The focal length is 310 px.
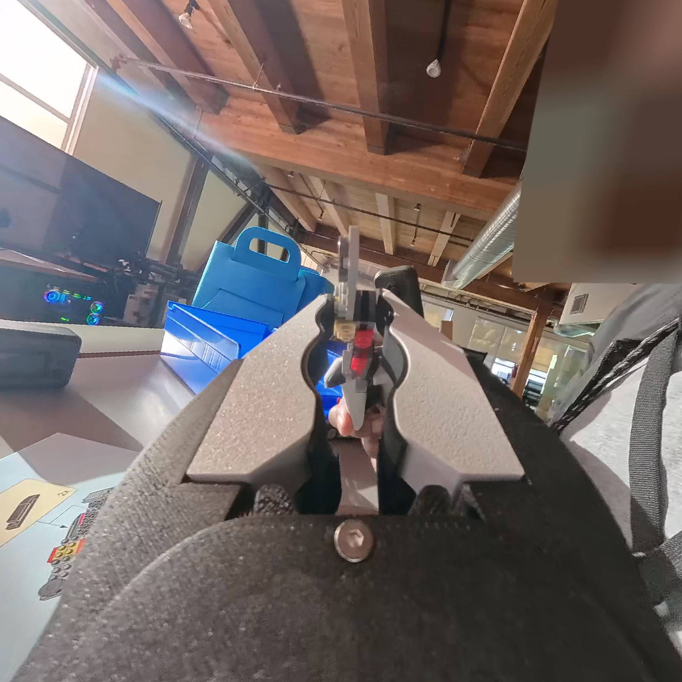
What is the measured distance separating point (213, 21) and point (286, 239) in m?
3.993

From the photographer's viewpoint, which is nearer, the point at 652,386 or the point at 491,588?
the point at 491,588

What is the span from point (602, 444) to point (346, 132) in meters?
4.711

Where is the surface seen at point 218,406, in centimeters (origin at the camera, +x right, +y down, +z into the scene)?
(-3.0, 1.6, 8.1)

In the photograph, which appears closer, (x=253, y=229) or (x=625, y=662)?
(x=625, y=662)

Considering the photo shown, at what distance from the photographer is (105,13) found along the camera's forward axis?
3143 millimetres

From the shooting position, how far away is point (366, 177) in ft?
13.011

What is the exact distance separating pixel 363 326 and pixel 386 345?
0.031 m

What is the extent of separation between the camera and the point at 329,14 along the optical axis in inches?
102.55

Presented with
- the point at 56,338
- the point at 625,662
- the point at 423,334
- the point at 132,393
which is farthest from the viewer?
the point at 132,393

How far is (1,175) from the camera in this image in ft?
9.624

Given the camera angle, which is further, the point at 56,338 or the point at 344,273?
the point at 56,338

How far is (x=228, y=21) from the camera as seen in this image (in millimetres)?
2681

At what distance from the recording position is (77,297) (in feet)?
9.986

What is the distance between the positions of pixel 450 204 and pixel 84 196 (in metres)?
4.279

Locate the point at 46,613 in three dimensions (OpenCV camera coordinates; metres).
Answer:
(-0.130, 0.121, 0.151)

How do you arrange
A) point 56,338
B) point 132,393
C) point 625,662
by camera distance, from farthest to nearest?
1. point 132,393
2. point 56,338
3. point 625,662

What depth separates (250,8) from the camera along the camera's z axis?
2.699m

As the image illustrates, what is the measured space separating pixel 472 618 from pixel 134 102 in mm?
5506

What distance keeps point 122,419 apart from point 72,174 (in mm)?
4482

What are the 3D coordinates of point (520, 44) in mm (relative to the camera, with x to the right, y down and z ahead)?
(1245, -2043, 2020)

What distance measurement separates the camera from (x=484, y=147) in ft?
10.257

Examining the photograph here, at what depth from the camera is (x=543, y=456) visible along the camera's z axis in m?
0.066
